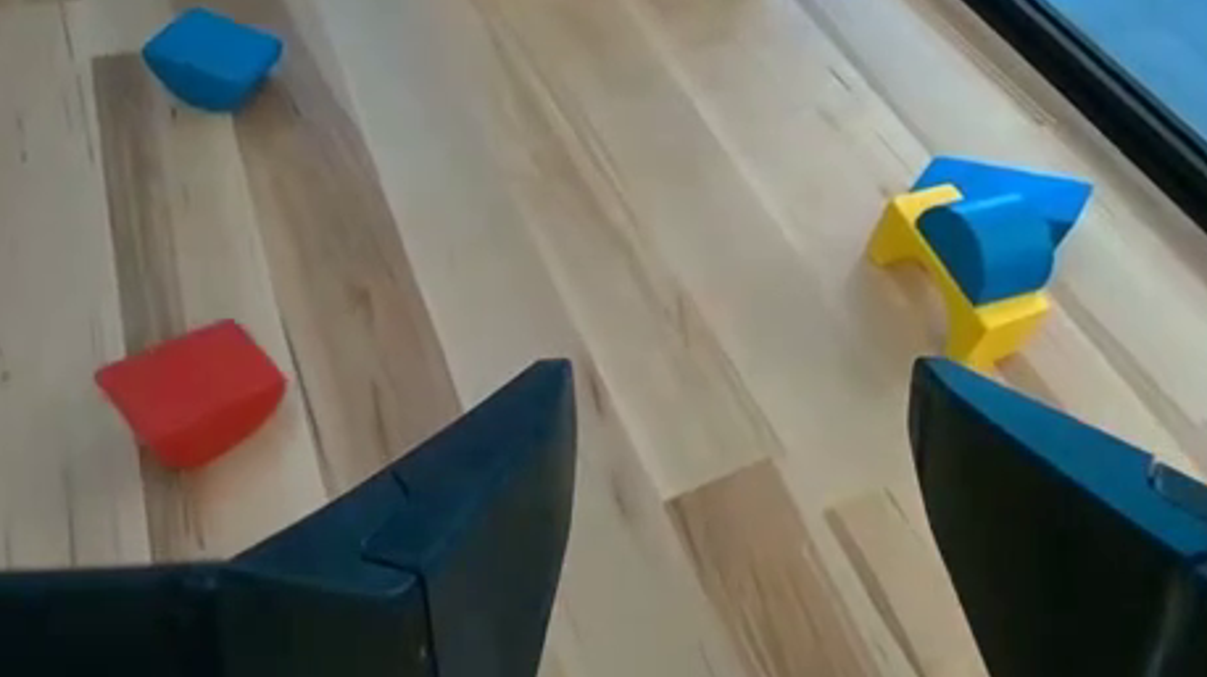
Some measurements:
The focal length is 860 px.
Q: Project the centers of the blue block located at (212,56) and the black frame rail located at (1052,22) onto the image's horizontal axis. Which end of the resulting interval, right or left, comes from the blue block located at (212,56)?
A: Left.
Q: After exchanging the two side halves of this picture, would the left half contain the black frame rail located at (1052,22)?
A: Yes.
Q: Which side of the photo is the blue block located at (212,56) on, right or left?
A: Left.
Q: In a depth visualization where nearer surfaces are drawn brighter, which would appear darker, the red block located at (191,396) or the black frame rail located at (1052,22)?
A: The black frame rail.
